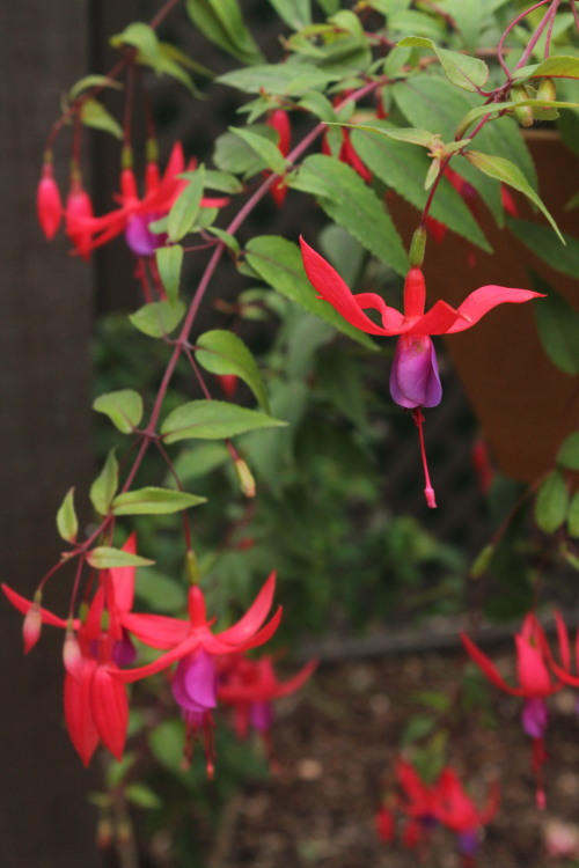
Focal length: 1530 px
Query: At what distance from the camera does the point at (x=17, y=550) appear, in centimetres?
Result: 57 centimetres
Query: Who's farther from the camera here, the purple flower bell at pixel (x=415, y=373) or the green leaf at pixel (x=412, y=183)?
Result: the green leaf
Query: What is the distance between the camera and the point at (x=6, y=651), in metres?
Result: 0.58 metres
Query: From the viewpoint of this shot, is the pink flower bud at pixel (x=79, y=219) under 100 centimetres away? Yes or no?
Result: yes
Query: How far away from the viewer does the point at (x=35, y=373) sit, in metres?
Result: 0.57 metres
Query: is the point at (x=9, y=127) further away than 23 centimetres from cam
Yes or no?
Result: yes
